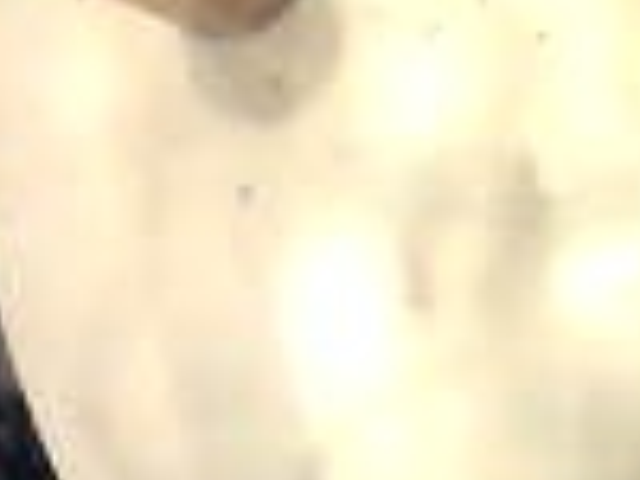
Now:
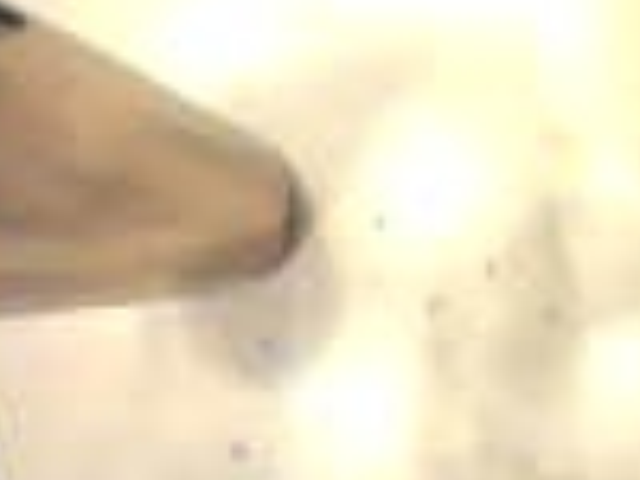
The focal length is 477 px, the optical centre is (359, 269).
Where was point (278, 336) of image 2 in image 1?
[282, 79]
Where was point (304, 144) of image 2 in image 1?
out of view
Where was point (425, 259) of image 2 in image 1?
out of view
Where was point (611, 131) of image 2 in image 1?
out of view
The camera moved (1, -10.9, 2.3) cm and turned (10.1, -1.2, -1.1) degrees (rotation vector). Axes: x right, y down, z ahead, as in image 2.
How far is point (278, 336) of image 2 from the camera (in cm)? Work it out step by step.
Match in image 1: (282, 79)
Lens distortion: too large to triangulate
Estimated depth ≈ 28.6 cm
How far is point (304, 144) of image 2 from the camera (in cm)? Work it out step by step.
Match in image 1: out of view, so can't triangulate
Estimated depth ≈ 28.2 cm
